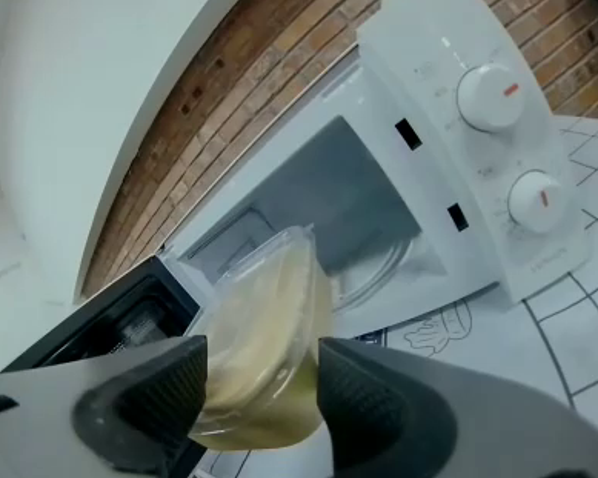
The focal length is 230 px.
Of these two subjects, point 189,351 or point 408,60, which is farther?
point 408,60

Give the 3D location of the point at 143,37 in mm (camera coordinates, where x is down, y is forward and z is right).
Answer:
(-577, 430, -416)

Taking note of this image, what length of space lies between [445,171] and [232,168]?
18.4 centimetres

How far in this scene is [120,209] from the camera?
3.163ft

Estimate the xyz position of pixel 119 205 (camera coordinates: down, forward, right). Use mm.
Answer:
(-168, 952, -905)

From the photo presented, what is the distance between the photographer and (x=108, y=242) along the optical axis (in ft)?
3.724

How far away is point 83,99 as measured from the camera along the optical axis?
1.843ft

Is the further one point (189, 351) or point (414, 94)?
point (414, 94)

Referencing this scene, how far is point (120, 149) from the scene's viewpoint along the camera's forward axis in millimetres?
634

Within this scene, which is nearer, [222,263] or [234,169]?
[234,169]

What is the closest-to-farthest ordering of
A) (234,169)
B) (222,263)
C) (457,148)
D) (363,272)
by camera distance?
(457,148) < (234,169) < (363,272) < (222,263)

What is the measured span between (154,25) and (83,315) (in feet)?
2.394

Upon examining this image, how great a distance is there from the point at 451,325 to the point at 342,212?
0.302 m

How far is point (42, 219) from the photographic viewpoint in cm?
110.2

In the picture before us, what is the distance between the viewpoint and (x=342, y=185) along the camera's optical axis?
1.482 ft

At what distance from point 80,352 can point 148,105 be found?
70.5 centimetres

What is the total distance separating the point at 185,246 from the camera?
0.284 meters

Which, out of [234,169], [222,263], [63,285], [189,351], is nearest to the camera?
[189,351]

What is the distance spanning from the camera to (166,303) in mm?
279

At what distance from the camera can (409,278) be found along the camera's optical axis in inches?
9.51

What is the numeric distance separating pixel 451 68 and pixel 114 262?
5.641ft

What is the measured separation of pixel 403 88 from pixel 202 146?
72.7cm

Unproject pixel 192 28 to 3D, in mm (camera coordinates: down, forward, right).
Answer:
(-540, 419, -248)
